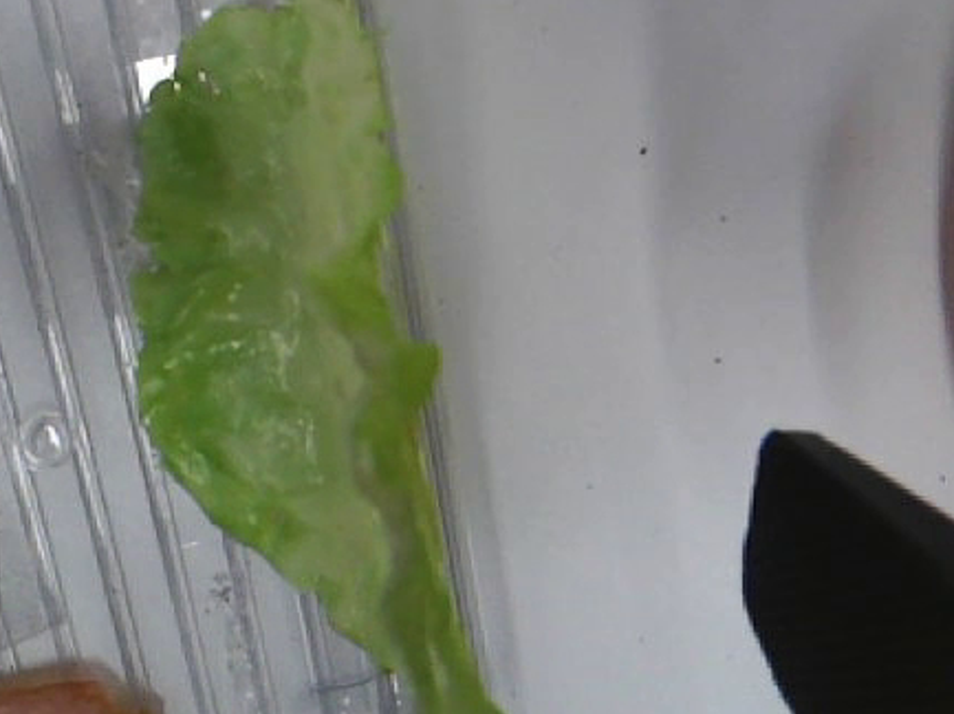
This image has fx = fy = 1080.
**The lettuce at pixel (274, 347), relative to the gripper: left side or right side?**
left

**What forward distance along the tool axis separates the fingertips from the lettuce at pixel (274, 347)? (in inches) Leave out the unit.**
2.1

